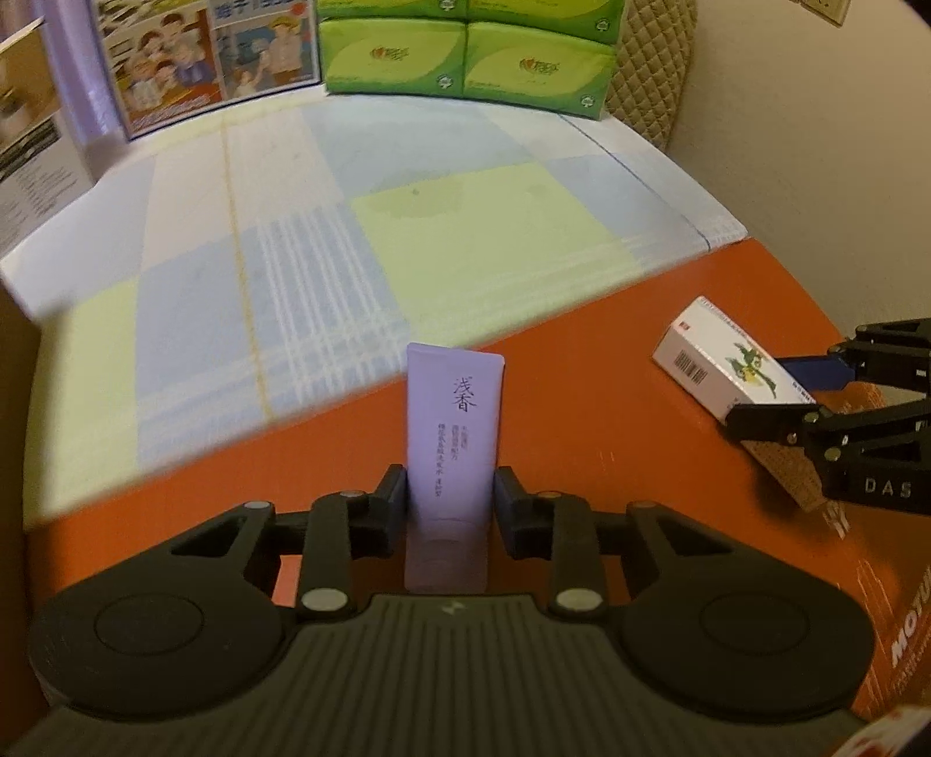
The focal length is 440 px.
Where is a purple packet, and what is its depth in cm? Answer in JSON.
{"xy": [454, 387], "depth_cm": 13.7}
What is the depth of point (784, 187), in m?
0.57
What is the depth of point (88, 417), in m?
0.17
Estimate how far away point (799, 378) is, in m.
0.18
